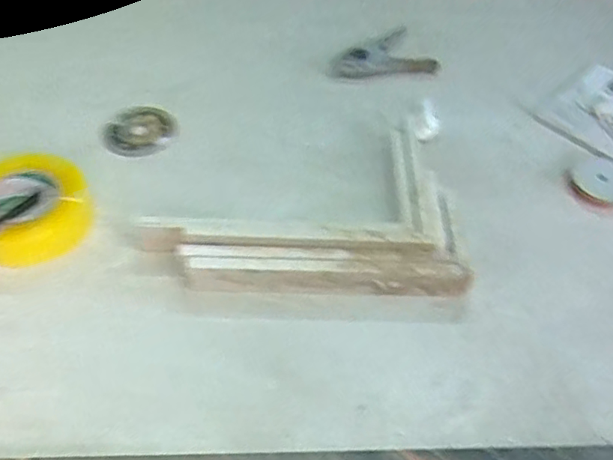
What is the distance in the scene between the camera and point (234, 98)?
801 millimetres

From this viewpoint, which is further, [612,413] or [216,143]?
[216,143]

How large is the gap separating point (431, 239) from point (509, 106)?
29.8 centimetres

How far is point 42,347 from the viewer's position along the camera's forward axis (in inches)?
22.07

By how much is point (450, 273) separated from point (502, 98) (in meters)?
0.326

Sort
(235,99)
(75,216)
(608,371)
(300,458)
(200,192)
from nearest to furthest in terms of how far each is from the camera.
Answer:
(300,458) < (608,371) < (75,216) < (200,192) < (235,99)

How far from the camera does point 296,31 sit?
91.4 cm

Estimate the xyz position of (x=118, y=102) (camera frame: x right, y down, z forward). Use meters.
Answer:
(-0.271, -0.183, 0.794)

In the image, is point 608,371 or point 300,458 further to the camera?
point 608,371

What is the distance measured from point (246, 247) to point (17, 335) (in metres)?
0.250

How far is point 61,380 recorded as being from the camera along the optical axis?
0.544 meters

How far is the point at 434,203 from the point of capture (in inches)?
25.10

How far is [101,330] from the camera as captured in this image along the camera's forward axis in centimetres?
57.6

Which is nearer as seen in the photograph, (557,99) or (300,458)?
(300,458)

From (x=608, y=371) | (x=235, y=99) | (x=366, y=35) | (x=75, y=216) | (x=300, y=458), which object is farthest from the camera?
(x=366, y=35)

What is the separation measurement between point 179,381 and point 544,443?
35.7cm

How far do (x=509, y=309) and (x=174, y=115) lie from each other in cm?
51.2

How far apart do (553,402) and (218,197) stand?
0.441m

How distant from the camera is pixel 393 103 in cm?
76.3

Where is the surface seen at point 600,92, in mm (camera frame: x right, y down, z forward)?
(427, -200, 803)

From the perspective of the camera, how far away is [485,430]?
53.4cm

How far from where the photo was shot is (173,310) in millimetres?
589

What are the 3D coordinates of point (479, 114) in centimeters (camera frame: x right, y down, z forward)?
(23.8, -15.9, 75.8)
